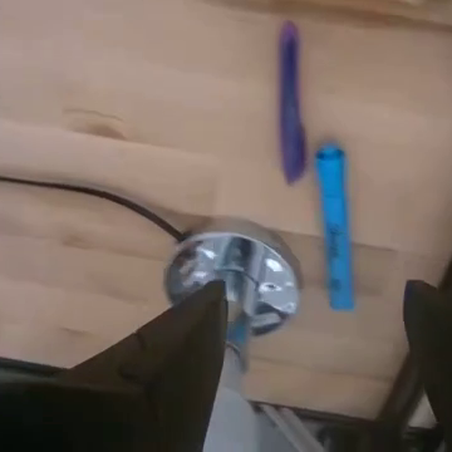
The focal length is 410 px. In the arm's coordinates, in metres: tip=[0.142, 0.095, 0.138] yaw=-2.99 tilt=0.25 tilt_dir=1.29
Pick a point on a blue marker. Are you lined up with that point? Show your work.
Blue marker: at (329, 163)
Spot straight below the gripper: (326, 116)
Offset right in the picture ≈ 0.004 m
Offset up in the picture ≈ -0.023 m
Picture right, in the arm's axes = (cos(yaw), sin(yaw)) = (cos(-2.99), sin(-2.99)) = (-0.989, -0.151)
Picture up, in the arm's axes = (-sin(yaw), cos(yaw)) = (0.151, -0.989)
Move = offset right × picture right + offset up × picture up = 0.004 × (-0.989, -0.151) + (-0.023) × (0.151, -0.989) = (-0.007, 0.022) m
New position = tip + move = (0.142, 0.095) + (-0.007, 0.022) = (0.135, 0.117) m
Length of the move = √((-0.007)² + 0.022²) = 0.023 m
Lined up (within 0.02 m)? 0.023 ≥ 0.02, so no
